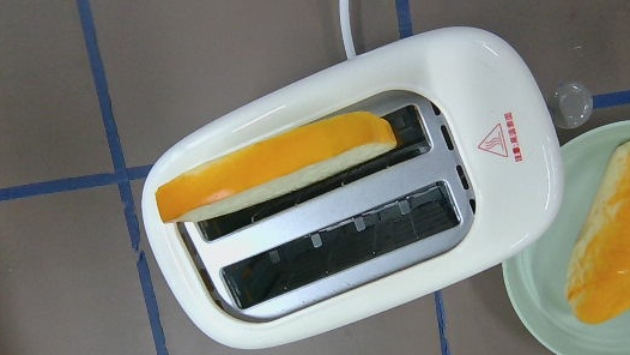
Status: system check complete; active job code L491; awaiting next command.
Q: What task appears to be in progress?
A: Bread appears to be being placed into or removed from a toaster.
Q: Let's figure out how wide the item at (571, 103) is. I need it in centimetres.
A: 2.1
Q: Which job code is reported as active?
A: The active job code is L491.
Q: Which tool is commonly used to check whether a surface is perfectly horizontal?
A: A spirit level.
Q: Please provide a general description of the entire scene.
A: A white two-slot toaster rests on a brownish surface marked with blue lines. A piece of bread with an orange-yellow crust lies over one slot, while the other slot is empty. A pale green plate holding another piece of bread is partly visible at the right, near a small, clear round object.
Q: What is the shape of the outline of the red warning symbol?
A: A triangle.
